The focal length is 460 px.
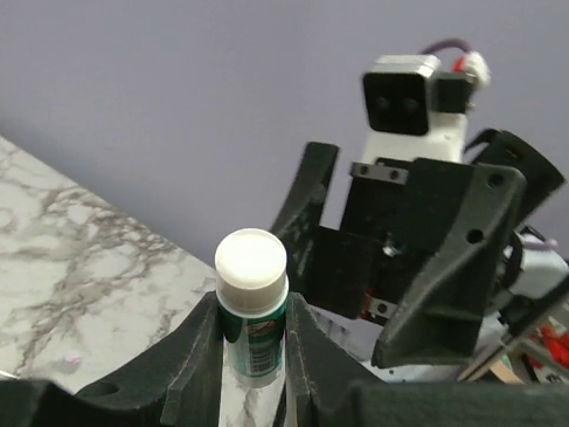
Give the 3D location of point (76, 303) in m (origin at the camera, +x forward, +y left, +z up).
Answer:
(0.621, 0.289, -0.125)

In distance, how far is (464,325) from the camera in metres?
0.23

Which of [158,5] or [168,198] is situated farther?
[168,198]

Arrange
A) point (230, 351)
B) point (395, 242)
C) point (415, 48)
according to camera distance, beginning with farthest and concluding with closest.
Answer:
point (415, 48) → point (395, 242) → point (230, 351)

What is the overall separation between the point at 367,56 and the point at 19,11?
585mm

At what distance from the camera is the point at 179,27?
73.4 centimetres

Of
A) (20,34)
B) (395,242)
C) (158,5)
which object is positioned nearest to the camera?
(395,242)

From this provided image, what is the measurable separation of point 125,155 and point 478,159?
0.67 metres

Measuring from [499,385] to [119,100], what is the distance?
85.0 centimetres

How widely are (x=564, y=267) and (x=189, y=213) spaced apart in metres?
0.60

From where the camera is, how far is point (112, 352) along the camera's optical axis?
0.59 m

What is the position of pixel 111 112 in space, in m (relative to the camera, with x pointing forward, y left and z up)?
(0.811, 0.304, 0.176)

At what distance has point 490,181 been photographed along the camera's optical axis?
0.766ft

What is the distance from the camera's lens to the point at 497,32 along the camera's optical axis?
2.125 feet

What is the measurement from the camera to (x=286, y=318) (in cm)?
12.1

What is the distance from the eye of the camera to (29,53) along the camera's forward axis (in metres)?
0.80

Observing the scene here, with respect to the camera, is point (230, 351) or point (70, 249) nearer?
point (230, 351)

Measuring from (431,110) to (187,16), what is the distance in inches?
22.12

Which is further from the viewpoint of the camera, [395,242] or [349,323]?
[349,323]

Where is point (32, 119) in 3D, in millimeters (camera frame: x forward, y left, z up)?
(850, 469, 173)

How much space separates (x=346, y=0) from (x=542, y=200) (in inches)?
18.77

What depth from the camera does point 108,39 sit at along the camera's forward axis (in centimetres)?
76.4

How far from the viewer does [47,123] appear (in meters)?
0.84
